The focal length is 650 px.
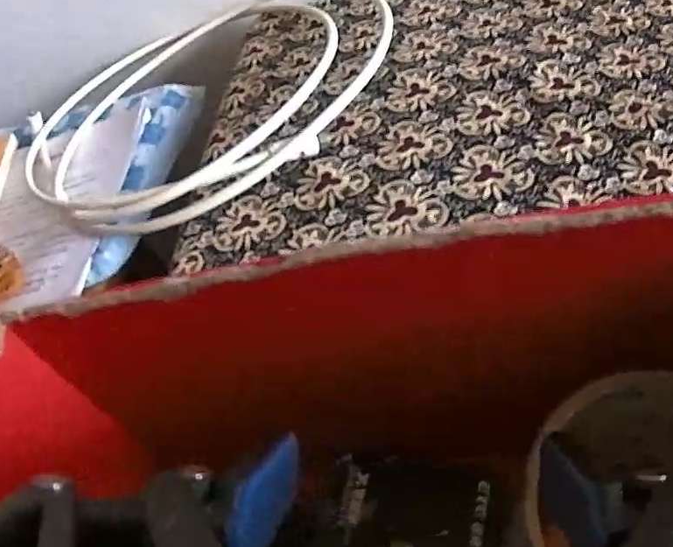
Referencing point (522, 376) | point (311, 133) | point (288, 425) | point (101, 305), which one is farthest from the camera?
point (311, 133)

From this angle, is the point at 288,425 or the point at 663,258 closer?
the point at 663,258

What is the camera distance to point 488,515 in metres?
0.209

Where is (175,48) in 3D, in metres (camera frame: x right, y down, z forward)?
(-0.144, -0.195, 0.536)

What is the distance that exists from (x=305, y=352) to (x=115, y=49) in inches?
19.27

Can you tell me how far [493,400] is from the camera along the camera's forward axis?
20.6cm

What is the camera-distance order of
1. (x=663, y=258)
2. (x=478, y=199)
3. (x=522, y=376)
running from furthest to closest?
(x=478, y=199), (x=522, y=376), (x=663, y=258)

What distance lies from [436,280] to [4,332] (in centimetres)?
12.6

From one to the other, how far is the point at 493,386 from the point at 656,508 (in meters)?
0.116

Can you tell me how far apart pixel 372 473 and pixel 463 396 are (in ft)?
0.171

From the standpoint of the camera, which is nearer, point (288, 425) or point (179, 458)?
point (288, 425)

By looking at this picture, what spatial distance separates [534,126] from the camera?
0.350 metres

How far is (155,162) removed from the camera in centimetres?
45.8

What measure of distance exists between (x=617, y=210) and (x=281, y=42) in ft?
1.290

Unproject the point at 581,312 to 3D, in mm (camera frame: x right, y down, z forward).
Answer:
(67, 11, 170)

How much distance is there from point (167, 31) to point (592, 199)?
41.5 centimetres

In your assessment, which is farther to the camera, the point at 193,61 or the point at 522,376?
the point at 193,61

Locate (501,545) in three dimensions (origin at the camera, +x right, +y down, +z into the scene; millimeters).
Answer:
(53, 91, 199)

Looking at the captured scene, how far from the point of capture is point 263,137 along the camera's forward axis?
1.211 feet

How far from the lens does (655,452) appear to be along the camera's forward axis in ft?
0.660

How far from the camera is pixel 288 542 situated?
229 millimetres

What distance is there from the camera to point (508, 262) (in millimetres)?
155

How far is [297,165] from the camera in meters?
0.382
